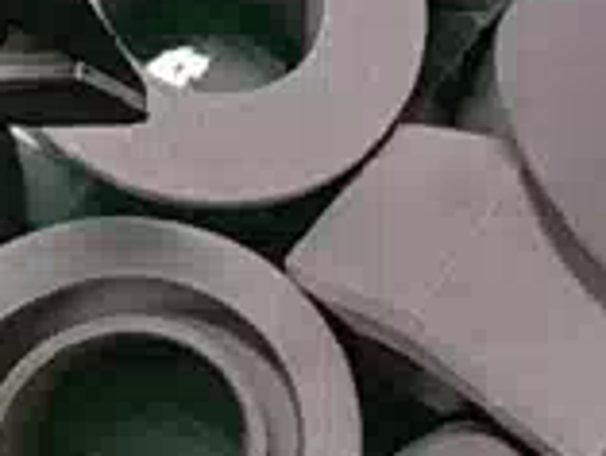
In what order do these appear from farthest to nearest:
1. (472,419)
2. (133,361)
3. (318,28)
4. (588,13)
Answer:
(133,361) > (318,28) > (472,419) > (588,13)

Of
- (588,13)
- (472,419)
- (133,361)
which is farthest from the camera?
(133,361)

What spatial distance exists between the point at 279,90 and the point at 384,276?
55 millimetres

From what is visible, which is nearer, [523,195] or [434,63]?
[523,195]

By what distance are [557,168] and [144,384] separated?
0.134m

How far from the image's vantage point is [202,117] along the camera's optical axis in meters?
0.200

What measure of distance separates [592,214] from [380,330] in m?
0.052

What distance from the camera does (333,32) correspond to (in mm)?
207

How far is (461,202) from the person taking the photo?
0.567 feet

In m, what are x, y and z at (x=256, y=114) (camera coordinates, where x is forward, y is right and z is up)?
(0.201, -0.009, 0.026)

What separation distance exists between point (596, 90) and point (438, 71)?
102 millimetres

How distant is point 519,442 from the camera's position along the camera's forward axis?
0.183m

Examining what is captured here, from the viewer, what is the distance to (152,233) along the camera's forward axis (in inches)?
7.66

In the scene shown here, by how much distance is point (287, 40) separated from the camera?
261 mm

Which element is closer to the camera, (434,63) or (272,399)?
(272,399)

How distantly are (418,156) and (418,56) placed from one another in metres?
0.029

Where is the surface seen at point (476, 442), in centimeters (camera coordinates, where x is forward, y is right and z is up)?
(17.5, 3.7, -4.6)

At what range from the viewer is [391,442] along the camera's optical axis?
0.228 metres

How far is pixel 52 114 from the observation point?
6.34 inches

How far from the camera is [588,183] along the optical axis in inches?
5.94

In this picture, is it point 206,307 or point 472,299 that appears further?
point 206,307

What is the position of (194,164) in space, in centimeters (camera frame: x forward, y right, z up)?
(19.8, -2.2, 1.4)
